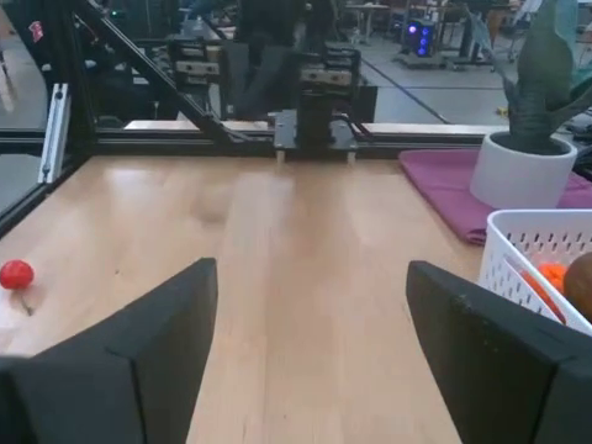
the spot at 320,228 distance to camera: 442 millimetres
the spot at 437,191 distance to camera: 517 millimetres
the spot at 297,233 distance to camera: 433 millimetres
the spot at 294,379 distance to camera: 272 millimetres
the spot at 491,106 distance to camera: 3749 millimetres
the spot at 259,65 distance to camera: 372 millimetres
